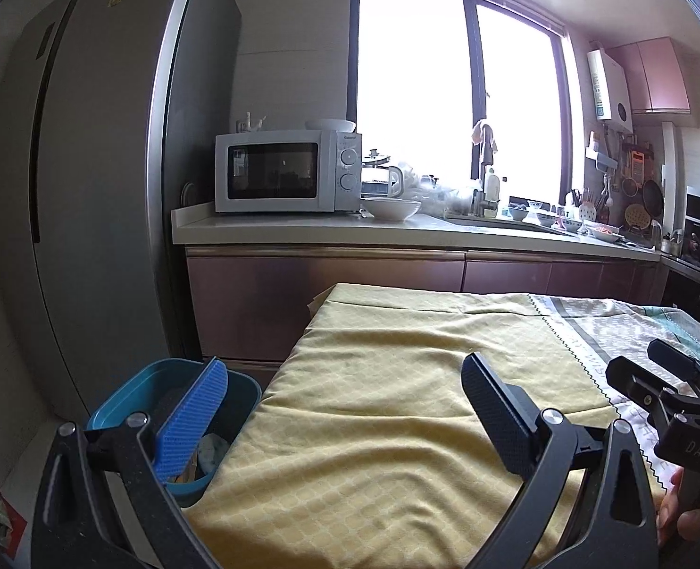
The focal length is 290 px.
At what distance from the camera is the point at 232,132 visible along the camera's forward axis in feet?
3.348

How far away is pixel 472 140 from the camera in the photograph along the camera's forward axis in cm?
101.2

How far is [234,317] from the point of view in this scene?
70.7 centimetres

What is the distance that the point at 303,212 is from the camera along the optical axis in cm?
86.7

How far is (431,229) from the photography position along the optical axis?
0.692 metres

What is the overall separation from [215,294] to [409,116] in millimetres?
1172

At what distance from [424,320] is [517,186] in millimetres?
1432

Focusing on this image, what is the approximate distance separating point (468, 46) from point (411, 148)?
0.750 metres

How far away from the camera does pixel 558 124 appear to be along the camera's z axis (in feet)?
4.153

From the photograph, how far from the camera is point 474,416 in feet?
0.708

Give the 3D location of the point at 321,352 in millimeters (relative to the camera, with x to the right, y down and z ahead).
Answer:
(-31, 75, 314)

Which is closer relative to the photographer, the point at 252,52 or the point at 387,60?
the point at 252,52

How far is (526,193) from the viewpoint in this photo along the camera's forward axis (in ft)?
4.594

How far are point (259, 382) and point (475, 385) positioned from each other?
0.780m

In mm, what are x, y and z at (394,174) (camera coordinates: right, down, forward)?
(179, -442, 1099)

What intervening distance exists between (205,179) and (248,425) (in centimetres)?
86.9

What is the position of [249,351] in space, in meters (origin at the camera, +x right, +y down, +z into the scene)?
(-0.274, 0.183, 0.744)

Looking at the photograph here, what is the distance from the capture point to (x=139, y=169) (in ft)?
1.551

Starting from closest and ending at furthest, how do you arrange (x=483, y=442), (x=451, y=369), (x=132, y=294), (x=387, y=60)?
1. (x=483, y=442)
2. (x=451, y=369)
3. (x=132, y=294)
4. (x=387, y=60)

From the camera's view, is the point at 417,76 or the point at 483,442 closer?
the point at 483,442

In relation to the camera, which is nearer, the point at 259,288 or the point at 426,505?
the point at 426,505

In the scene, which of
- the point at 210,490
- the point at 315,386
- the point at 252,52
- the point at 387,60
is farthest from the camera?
the point at 387,60

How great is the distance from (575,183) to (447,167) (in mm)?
931
